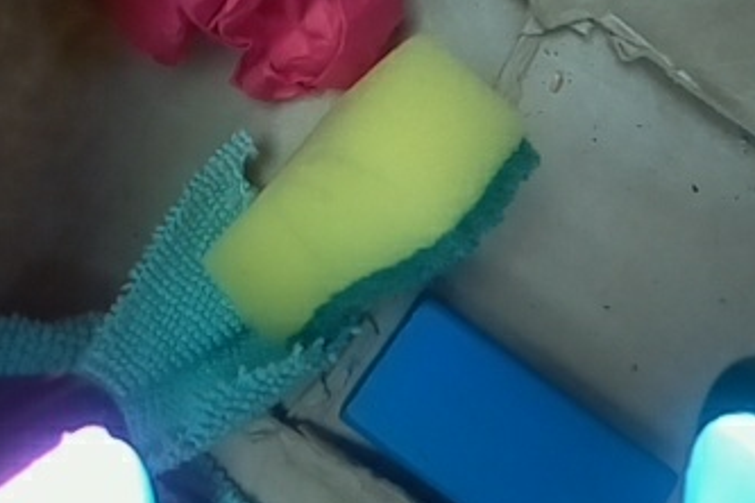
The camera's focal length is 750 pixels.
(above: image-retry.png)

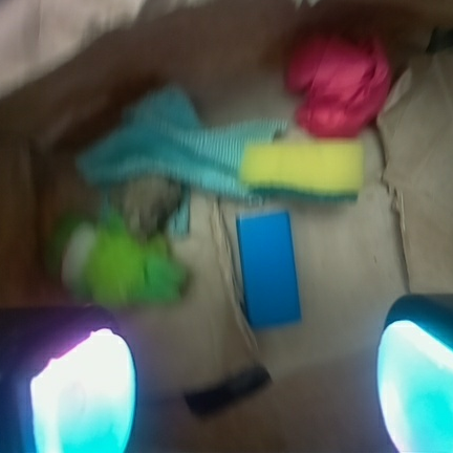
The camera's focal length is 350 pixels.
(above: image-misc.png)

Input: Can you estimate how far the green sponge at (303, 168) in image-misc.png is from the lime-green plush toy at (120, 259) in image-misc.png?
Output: approximately 10.2 cm
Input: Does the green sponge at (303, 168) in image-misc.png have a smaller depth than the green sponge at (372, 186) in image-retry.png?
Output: no
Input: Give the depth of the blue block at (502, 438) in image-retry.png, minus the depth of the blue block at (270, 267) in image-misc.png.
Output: -4.8 cm
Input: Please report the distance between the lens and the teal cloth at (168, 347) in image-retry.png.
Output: approximately 13.4 cm
